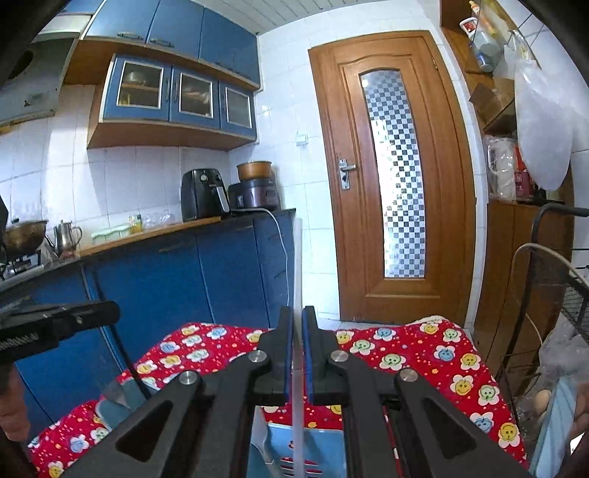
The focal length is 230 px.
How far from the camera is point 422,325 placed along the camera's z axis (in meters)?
0.346

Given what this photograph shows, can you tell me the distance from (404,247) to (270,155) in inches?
41.46

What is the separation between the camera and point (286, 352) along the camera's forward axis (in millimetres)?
80

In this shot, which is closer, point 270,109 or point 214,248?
point 214,248

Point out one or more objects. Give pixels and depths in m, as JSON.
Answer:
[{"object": "blue holder", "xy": [316, 441], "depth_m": 0.104}]

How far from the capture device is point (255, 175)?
1292 mm

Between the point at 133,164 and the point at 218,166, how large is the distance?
679 millimetres

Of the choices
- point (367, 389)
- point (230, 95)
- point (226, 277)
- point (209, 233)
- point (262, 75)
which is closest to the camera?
point (367, 389)

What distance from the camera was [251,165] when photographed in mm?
1276

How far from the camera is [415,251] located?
1.164m

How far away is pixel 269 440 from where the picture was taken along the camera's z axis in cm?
11.4

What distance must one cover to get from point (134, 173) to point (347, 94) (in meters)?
1.317

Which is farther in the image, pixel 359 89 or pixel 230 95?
pixel 230 95

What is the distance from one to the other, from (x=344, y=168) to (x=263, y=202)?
0.517 metres

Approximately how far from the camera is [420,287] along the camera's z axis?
118.5cm

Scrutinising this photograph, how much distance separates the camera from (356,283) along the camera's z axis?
1371 mm

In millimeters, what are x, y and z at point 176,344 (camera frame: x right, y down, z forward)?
(-234, 174, 376)

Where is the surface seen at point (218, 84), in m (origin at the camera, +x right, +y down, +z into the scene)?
(-0.483, -1.070, 1.052)
